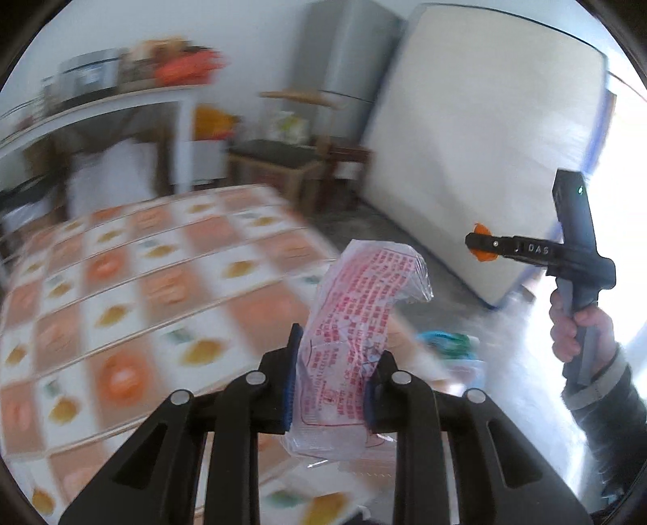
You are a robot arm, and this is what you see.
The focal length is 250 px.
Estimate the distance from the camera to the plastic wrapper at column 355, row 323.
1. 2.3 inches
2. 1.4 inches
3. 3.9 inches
3.
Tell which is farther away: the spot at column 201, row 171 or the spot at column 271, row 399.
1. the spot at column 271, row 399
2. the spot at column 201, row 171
2.
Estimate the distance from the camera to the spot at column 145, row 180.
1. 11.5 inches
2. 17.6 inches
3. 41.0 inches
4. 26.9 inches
3.
